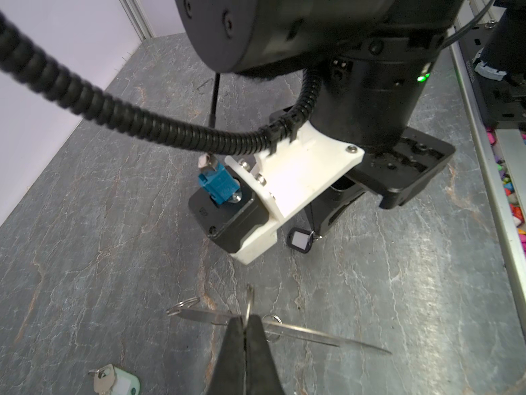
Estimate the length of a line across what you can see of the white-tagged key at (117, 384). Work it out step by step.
Actual size ~ 4.7 cm
Edge pixels: (95, 392), (138, 378)
Size in the image = sqrt((138 - 95)**2 + (392 - 378)**2) = 45 px
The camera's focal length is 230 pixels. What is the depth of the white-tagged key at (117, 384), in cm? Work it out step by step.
Distance from the camera = focal length * actual size / size in the image = 230 * 4.7 / 45 = 24.0 cm
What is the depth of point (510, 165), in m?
0.248
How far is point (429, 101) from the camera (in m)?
0.310
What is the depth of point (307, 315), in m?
0.224
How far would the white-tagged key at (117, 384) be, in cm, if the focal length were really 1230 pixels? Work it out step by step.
Distance from the camera = focal length * actual size / size in the image = 1230 * 4.7 / 45 = 128.5 cm
